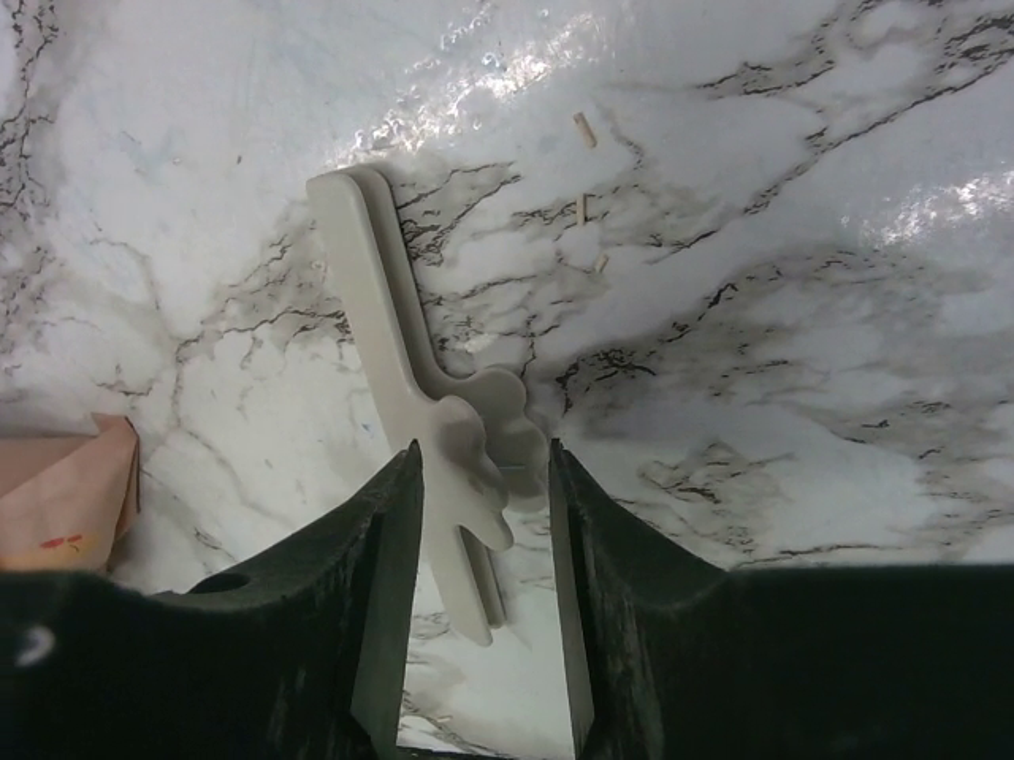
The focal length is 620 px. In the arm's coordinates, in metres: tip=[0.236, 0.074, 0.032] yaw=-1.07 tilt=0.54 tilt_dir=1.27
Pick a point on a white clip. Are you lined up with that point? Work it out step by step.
White clip: at (484, 450)
Going straight down, the gripper lands at: (515, 426)
Offset right in the image ≈ -0.005 m
Offset up in the image ≈ -0.003 m
Image right, in the arm's axes = (cos(yaw), sin(yaw)) = (cos(-1.07), sin(-1.07)) = (0.480, -0.877)
Image up, in the arm's axes = (-sin(yaw), cos(yaw)) = (0.877, 0.480)
Move = offset right * image right + offset up * image up = -0.005 * (0.480, -0.877) + (-0.003) * (0.877, 0.480) = (-0.005, 0.003) m
Target = tip + move = (0.236, 0.074) + (-0.005, 0.003) = (0.231, 0.077) m
Distance to move = sqrt((-0.005)^2 + 0.003^2) = 0.006 m
Lined up (within 0.02 m)? 0.006 < 0.02, so yes
